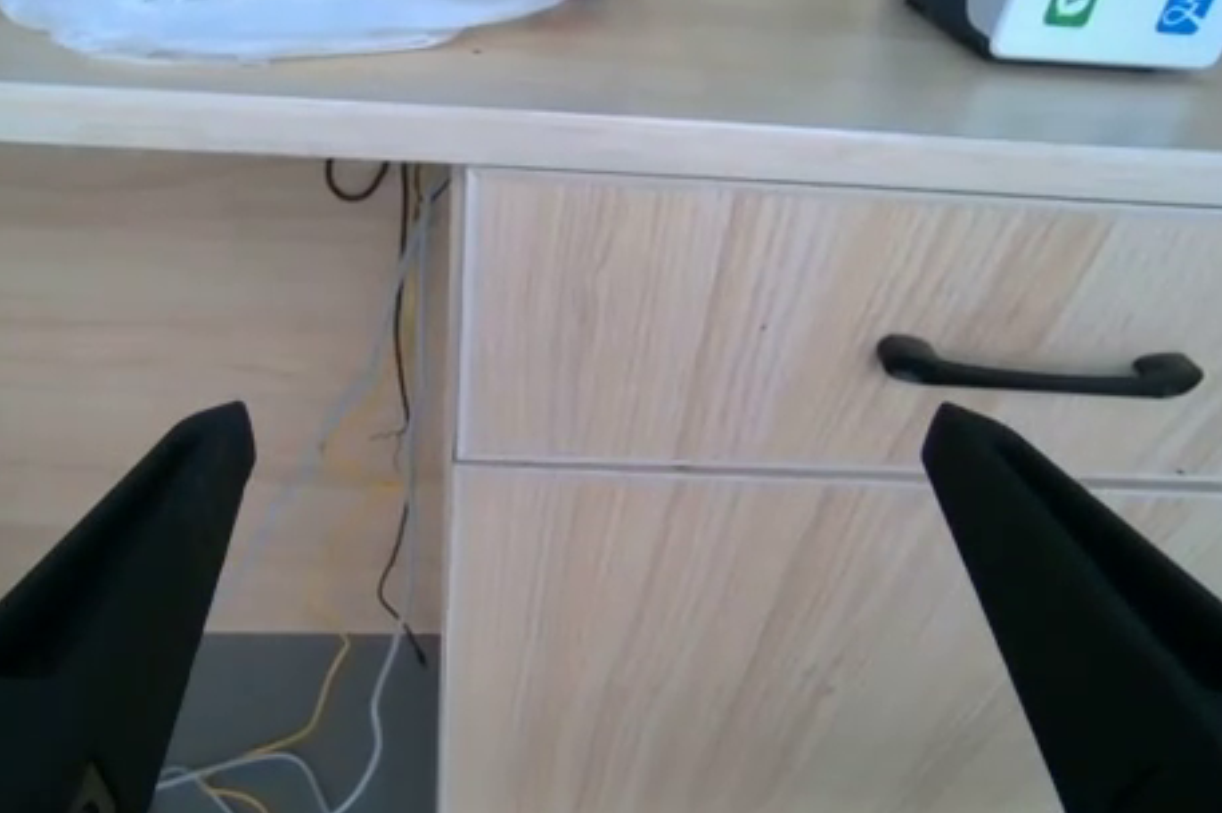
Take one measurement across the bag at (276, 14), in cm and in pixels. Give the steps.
Actual size ≈ 16.7 cm
Edges: (6, 14), (528, 14)
Size in the image = 528 - 6 = 522 px
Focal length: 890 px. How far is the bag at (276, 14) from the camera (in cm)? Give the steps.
Distance = focal length * actual size / size in the image = 890 * 16.7 / 522 = 28.5 cm
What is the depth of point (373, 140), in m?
0.261
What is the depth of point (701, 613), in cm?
44.0
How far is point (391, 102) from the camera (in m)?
0.258
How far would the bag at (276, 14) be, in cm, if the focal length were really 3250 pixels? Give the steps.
Distance = focal length * actual size / size in the image = 3250 * 16.7 / 522 = 104.0 cm
